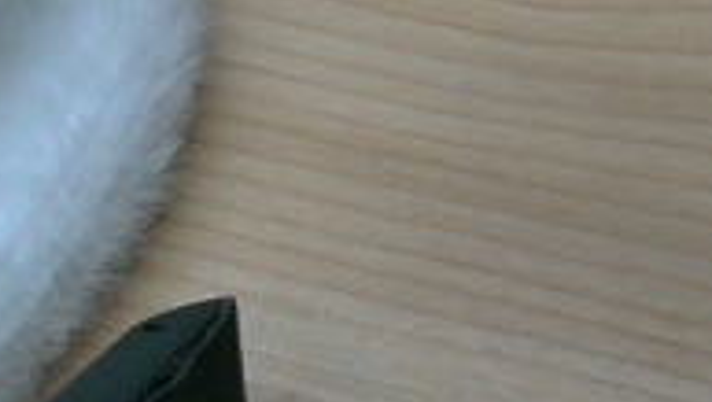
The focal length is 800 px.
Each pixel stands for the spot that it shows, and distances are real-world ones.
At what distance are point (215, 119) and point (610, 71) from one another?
0.069 m

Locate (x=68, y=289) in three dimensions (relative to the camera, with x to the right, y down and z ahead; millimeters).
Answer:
(-42, 13, 126)

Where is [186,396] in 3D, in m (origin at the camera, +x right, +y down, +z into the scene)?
(-0.016, 0.018, 0.077)

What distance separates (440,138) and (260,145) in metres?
0.030

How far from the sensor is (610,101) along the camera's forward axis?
137 mm

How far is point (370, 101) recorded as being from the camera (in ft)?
0.470

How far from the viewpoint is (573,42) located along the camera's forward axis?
145 millimetres

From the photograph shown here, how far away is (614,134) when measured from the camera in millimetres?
133

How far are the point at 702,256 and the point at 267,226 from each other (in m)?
0.068

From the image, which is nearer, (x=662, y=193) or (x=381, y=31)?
(x=662, y=193)

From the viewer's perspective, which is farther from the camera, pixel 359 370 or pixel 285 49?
pixel 285 49

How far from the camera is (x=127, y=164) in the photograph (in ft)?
0.443

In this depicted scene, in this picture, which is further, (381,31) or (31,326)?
(381,31)

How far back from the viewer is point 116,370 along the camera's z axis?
0.076 m

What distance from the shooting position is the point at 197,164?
0.463 ft

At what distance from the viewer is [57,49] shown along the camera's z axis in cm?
14.4

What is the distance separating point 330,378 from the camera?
0.113 metres

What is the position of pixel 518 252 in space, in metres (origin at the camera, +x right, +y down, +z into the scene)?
(0.025, 0.008, 0.123)

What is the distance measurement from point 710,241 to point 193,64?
9.2 centimetres

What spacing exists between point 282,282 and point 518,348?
0.037 meters
